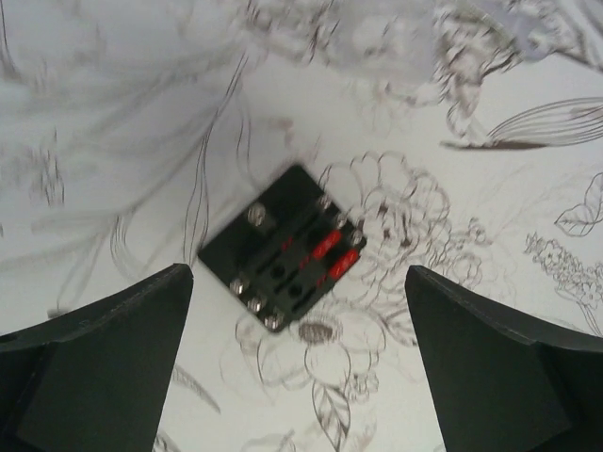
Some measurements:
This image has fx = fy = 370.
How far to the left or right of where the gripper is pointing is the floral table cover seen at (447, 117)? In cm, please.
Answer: 11.1 cm right
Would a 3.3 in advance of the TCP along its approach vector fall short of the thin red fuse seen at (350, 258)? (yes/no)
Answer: No
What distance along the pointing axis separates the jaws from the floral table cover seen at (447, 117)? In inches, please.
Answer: 5.8 in
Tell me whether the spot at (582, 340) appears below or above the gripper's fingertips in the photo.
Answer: Below
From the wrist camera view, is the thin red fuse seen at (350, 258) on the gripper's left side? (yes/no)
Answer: No
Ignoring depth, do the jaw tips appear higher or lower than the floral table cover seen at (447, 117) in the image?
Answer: Lower
